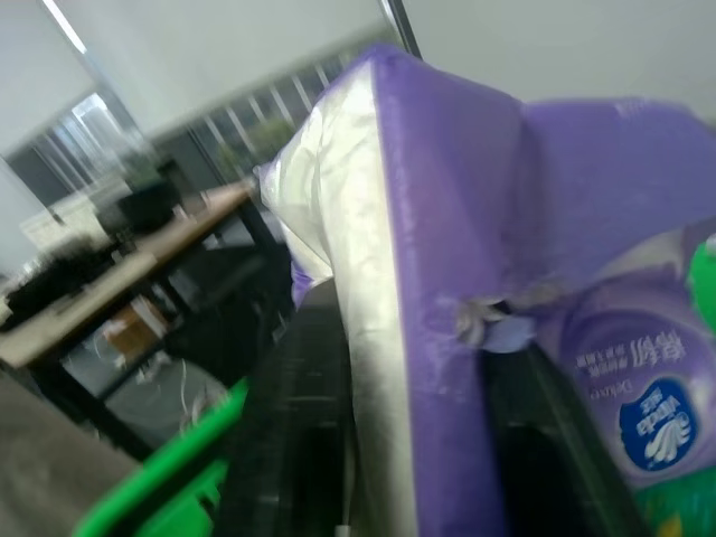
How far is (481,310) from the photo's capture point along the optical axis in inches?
2.61

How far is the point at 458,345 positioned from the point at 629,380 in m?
0.057

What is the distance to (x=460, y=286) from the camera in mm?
63

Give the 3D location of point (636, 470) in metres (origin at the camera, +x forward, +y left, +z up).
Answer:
(0.095, -0.061, -0.044)

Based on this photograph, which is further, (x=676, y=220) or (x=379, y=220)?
(x=676, y=220)

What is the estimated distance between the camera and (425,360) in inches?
2.39

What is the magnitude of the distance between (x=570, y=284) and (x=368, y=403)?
0.163 ft

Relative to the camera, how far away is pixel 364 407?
65 millimetres

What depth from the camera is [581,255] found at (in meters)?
0.088

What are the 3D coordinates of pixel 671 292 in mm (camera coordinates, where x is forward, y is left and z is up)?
(98, -70, -5)

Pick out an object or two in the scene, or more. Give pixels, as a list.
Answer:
- purple box [470, 280]

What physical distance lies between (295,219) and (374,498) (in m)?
0.068

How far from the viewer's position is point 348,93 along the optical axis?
2.92 inches

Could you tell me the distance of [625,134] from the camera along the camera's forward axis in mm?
92

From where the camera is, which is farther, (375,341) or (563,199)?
(563,199)

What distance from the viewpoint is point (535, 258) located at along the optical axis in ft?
0.280
